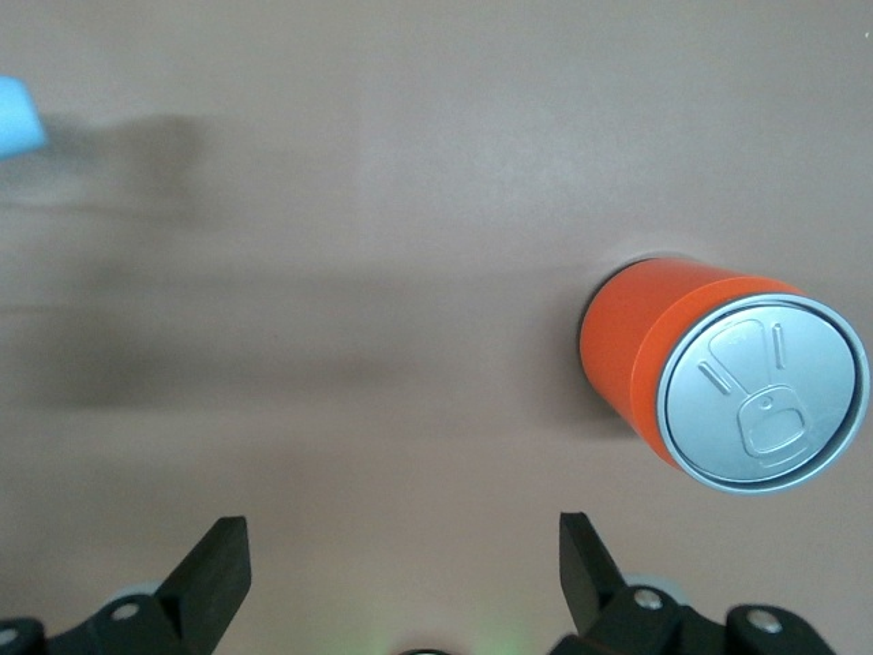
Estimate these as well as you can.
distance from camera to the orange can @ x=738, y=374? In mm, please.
The distance between the lens and the orange can @ x=738, y=374 is 405 millimeters.
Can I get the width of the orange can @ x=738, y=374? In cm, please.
The width across the orange can @ x=738, y=374 works out to 16.6 centimeters.
